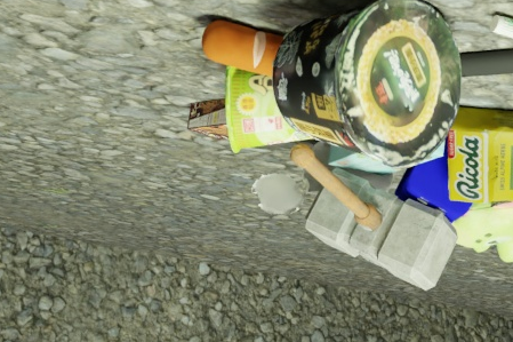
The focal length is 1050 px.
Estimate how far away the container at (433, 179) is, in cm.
127.7
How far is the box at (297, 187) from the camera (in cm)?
137.2
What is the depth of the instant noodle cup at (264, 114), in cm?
103.3
